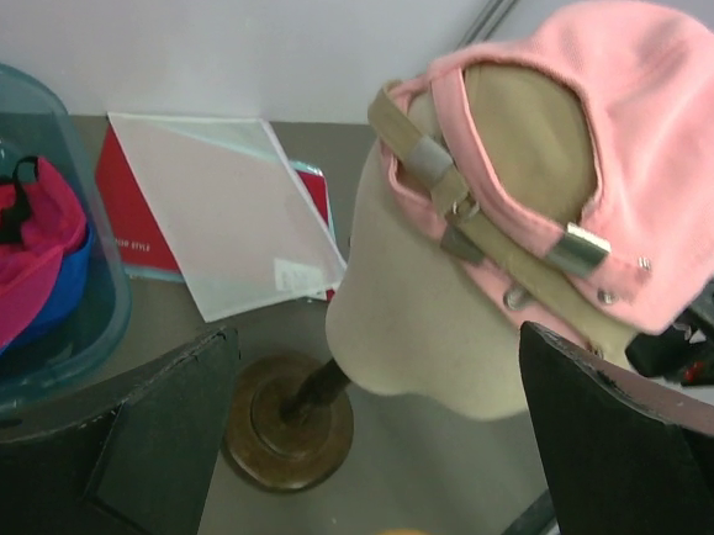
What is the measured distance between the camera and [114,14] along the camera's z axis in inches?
21.54

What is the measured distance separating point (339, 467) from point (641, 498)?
1.644ft

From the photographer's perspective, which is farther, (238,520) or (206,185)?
(206,185)

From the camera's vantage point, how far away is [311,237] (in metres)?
0.702

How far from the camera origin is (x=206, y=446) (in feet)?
0.404

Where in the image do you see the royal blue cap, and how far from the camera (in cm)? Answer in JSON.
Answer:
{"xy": [67, 273], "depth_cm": 43.6}

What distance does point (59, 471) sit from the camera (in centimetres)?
6.9

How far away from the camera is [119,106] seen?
0.654 m

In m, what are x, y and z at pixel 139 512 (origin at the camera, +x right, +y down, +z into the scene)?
(-0.041, 0.046, 0.090)

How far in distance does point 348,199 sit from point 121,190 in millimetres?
345

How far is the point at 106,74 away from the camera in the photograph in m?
0.606

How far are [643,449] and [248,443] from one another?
0.461m

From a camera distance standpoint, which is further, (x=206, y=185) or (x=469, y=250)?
(x=206, y=185)

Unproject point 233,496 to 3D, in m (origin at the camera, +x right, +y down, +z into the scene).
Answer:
(-0.120, 0.224, 0.470)

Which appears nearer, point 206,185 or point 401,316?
point 401,316

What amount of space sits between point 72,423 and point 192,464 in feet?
0.150

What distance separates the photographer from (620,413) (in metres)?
0.083

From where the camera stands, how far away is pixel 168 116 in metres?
0.705

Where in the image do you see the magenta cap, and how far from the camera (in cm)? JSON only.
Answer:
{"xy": [8, 264], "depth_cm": 42.6}

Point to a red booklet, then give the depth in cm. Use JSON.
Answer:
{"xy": [138, 240], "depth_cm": 56.2}

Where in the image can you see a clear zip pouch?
(226, 216)
